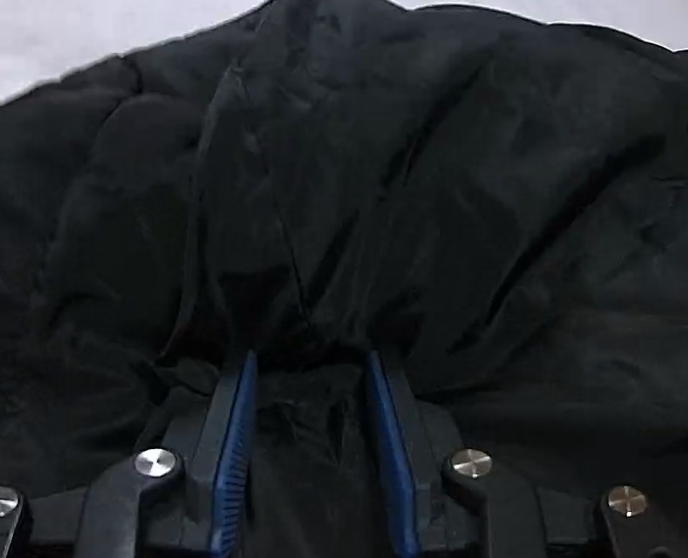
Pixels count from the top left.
Estimate the camera's range to the surface at 77,37. Tell me briefly.
The z-distance from the camera to the surface at 77,37 is 20.2cm.
Range to the surface at 215,287? Tell me briefly.
From where the picture was taken, the surface at 215,287 is about 11.3cm away.
Depth reading at the surface at 479,492? Tell me briefly.
Along the camera's viewing axis, the surface at 479,492 is 7.3cm out.
Camera distance of the surface at 668,202? Tell me briefly.
From the lens, the surface at 668,202 is about 14.2cm away.
how far is it the surface at 49,327 to the surface at 92,297
Tell me briefly.
A string stretched from the surface at 49,327 to the surface at 92,297 would measure 1.3cm.
Is the surface at 49,327 less than 20cm away from where the picture was taken? True or false?
true
the camera and the surface at 92,297 less than 5cm apart? True or false?
false
